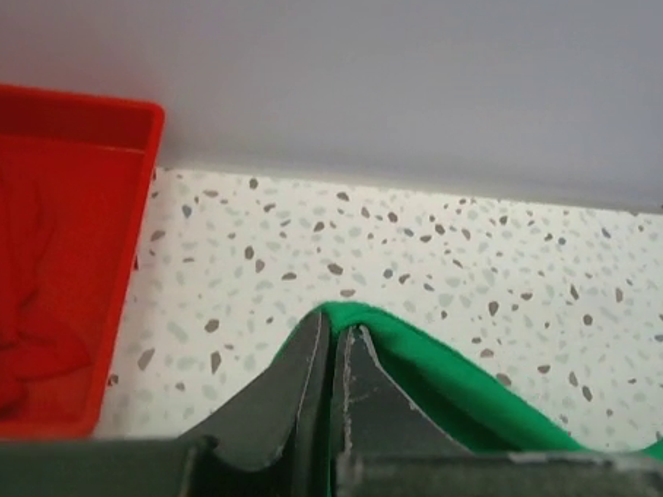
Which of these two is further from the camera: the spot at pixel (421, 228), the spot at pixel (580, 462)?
spot at pixel (421, 228)
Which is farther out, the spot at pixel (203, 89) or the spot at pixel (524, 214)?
spot at pixel (524, 214)
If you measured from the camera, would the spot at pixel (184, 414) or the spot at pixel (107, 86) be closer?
spot at pixel (184, 414)
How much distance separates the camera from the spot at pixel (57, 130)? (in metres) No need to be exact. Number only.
0.76
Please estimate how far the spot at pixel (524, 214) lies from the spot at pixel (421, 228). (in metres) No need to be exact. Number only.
0.18
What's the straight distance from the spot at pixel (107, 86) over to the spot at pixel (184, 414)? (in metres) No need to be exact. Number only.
0.42
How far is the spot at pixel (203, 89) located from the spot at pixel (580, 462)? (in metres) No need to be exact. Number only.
0.76
